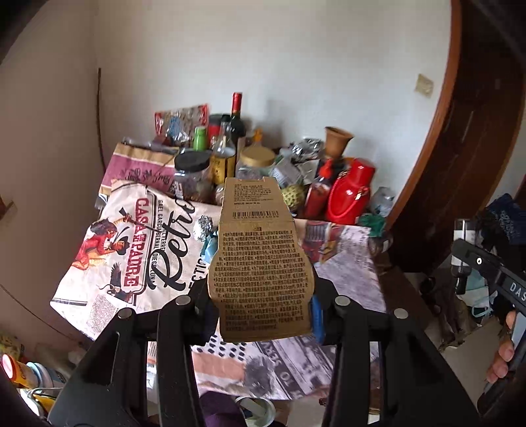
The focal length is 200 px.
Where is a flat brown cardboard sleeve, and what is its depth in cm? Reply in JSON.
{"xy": [259, 259], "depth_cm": 9.4}
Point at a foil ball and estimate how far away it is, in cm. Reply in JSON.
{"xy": [202, 228], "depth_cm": 43.3}
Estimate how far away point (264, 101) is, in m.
0.666
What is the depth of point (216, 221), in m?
0.515
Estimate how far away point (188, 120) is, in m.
0.701
